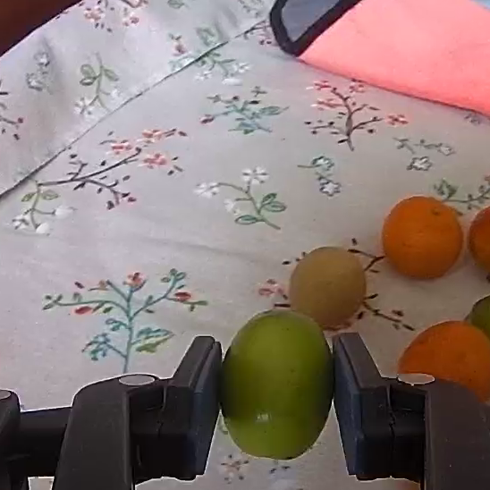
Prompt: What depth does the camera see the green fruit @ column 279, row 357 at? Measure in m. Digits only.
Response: 0.137

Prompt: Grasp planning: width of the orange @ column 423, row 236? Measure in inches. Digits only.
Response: 1.2

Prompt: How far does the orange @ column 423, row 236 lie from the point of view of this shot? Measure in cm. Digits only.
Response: 24.2

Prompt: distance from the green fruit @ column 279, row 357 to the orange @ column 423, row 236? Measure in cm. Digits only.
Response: 11.8

